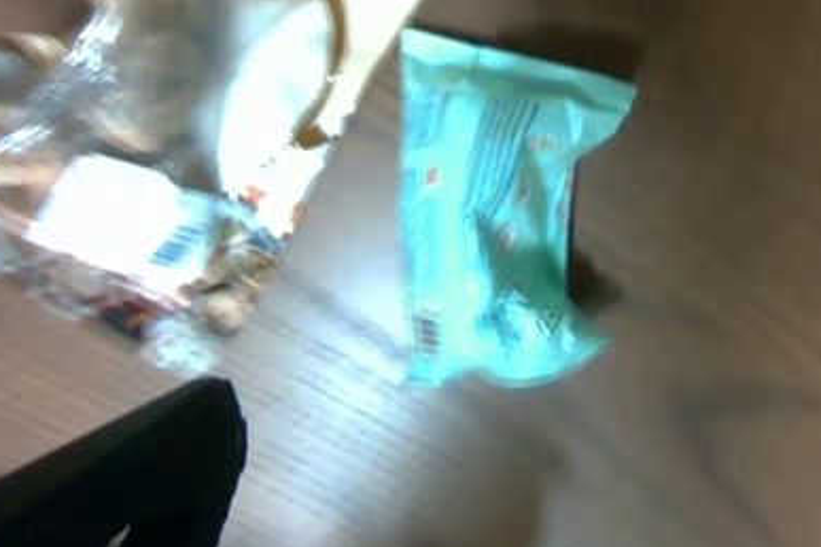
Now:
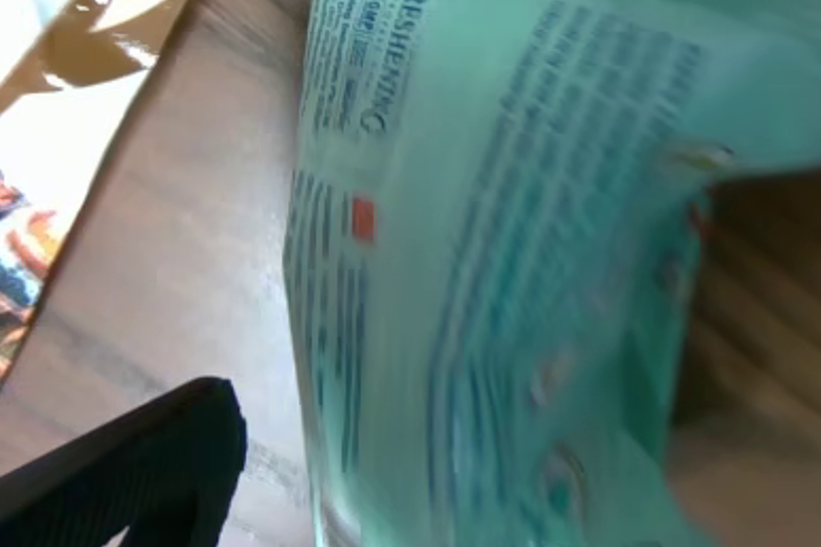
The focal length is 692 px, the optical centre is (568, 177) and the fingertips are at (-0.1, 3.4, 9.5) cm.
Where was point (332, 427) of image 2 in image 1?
[420, 267]
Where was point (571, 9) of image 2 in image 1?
[497, 96]
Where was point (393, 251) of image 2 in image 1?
[443, 184]
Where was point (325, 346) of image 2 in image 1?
[414, 235]
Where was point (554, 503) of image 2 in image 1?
[510, 291]
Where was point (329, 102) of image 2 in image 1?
[416, 141]
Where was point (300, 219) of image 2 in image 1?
[408, 187]
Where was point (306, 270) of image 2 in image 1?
[406, 205]
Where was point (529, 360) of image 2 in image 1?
[497, 223]
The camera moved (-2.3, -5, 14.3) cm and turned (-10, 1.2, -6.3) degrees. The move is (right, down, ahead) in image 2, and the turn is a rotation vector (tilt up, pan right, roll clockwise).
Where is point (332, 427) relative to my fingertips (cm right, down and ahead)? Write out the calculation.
Same point in image 1: (420, 267)
Lens distortion: small
Corrected for the turn = (420, 267) rotated by (10, -1.2, 6.3) degrees = (403, 129)
Parallax in y = 129 - 427 = -298 px
Pixels from centre = 129 - 177 = -48 px
Depth = (focal length * move down - pixels from centre * move ahead) / parallax = (692 * (-5) - (-48) * 14.3) / (-298) = (-3460 - (-686.4)) / (-298) = -2773.6 / (-298) = 9.3 cm
Right of the camera = (x - centre x) * depth / focal length = (332 - 568) * 9.3 / 692 = -3.2 cm
Down from the camera = (y - centre y) * depth / focal length = (427 - 177) * 9.3 / 692 = 3.4 cm
Offset = (right, down, depth) - fingertips = (-3.2, 3.4, 9.3) - (-0.1, 3.4, 9.5) = (-3.1, 0.0, -0.2) cm
Between the fingers? maybe
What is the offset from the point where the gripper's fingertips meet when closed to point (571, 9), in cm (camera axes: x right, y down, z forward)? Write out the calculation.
Same point in image 1: (497, 96)
Lens distortion: small
Corrected for the turn = (497, 96) rotated by (10, -1.2, 6.3) degrees = (496, -39)
Parallax in x = 496 - 571 = -75 px
Pixels from centre = 496 - 568 = -72 px
Depth = (focal length * move right - pixels from centre * move ahead) / parallax = (692 * (-2.3) - (-72) * 14.3) / (-75) = (-1591.6 - (-1029.6)) / (-75) = -562 / (-75) = 7.5 cm
Right of the camera = (x - centre x) * depth / focal length = (571 - 568) * 7.5 / 692 = 0.0 cm
Down from the camera = (y - centre y) * depth / focal length = (9 - 177) * 7.5 / 692 = -1.8 cm
Offset = (right, down, depth) - fingertips = (0.0, -1.8, 7.5) - (-0.1, 3.4, 9.5) = (0.1, -5.2, -2.0) cm
Between the fingers? no
